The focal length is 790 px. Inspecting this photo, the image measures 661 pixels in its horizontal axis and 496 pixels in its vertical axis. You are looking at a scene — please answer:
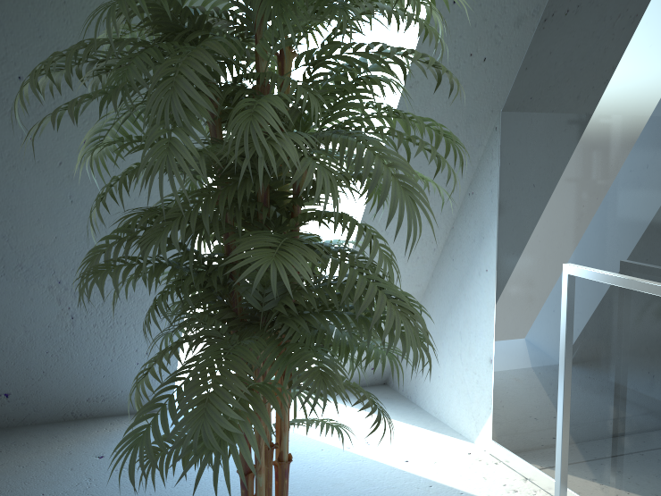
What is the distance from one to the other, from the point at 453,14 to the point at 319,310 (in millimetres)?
1303

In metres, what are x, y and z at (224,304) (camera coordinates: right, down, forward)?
(-0.24, 0.13, 1.83)

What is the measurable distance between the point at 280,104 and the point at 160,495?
1.80 metres

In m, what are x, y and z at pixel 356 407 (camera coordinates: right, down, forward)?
(0.13, 0.75, 3.77)

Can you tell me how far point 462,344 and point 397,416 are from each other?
1.70 ft

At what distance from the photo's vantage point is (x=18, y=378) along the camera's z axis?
330 centimetres

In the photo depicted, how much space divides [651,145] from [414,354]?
122cm

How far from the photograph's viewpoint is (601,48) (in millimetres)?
2459

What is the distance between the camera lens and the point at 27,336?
3145 millimetres

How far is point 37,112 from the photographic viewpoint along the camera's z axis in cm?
247

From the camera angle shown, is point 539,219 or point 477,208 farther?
point 477,208

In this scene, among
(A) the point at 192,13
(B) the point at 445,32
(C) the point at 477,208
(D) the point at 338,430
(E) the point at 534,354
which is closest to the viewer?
(A) the point at 192,13

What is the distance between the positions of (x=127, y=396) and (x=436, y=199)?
163 centimetres

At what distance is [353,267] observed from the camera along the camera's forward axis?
64.9 inches

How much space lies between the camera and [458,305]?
3.38 meters

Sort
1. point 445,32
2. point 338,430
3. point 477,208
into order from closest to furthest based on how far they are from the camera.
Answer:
point 338,430, point 445,32, point 477,208

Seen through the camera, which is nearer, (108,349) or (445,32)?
(445,32)

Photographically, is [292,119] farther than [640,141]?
No

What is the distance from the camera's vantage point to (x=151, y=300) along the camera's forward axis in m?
3.20

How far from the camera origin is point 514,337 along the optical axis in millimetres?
2991

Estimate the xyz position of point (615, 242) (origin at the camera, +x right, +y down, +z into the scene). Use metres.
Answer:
(0.89, -0.02, 2.44)

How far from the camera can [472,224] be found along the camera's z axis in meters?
3.24

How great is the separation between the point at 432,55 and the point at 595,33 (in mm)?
551
